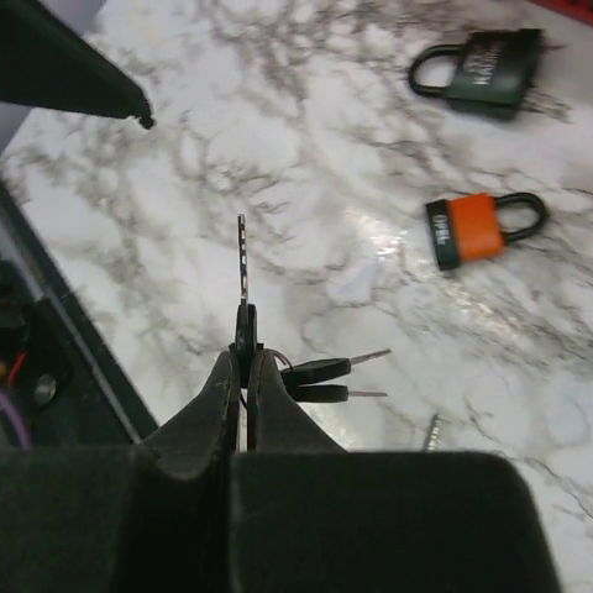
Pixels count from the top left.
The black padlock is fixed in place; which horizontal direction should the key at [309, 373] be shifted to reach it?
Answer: right
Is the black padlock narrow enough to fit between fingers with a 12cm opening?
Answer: yes
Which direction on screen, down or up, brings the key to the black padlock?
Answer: up
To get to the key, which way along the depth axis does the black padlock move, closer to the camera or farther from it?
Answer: closer
